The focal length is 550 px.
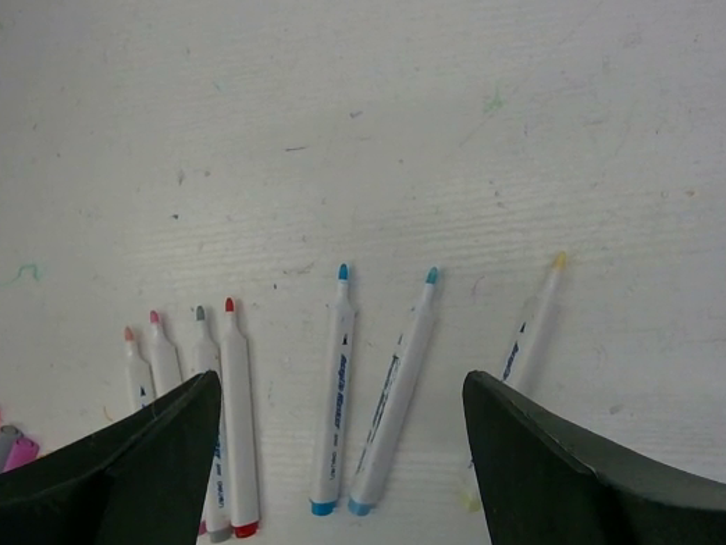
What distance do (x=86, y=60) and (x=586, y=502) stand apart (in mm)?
325

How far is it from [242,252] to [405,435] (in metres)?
0.12

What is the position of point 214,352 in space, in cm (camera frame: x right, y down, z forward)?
(-7.2, 3.9, 26.3)

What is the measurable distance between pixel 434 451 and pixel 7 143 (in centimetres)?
29.0

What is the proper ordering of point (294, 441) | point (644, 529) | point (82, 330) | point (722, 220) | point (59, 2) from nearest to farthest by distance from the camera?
point (644, 529) → point (722, 220) → point (294, 441) → point (82, 330) → point (59, 2)

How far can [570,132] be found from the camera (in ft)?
0.77

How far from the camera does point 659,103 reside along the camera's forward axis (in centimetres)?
22.6

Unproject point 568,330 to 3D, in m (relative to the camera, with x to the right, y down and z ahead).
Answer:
(0.084, 0.024, 0.227)

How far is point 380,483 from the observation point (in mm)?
238

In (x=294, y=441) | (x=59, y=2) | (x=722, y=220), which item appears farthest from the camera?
(x=59, y=2)

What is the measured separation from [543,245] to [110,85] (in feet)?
0.78

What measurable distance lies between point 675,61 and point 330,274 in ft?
0.55

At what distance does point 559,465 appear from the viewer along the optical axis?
0.277 ft

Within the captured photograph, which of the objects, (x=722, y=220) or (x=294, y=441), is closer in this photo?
(x=722, y=220)

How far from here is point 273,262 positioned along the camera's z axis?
26.2cm

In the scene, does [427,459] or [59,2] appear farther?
[59,2]

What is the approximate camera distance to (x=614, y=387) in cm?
22.1

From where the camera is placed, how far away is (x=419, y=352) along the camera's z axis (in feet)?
0.79

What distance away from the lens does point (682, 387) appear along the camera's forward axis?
0.705 feet

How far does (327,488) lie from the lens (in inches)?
9.43

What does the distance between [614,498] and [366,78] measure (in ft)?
0.74

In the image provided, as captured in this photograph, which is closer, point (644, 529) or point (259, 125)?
point (644, 529)

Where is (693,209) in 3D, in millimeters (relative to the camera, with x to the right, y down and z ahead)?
(130, -25, 220)
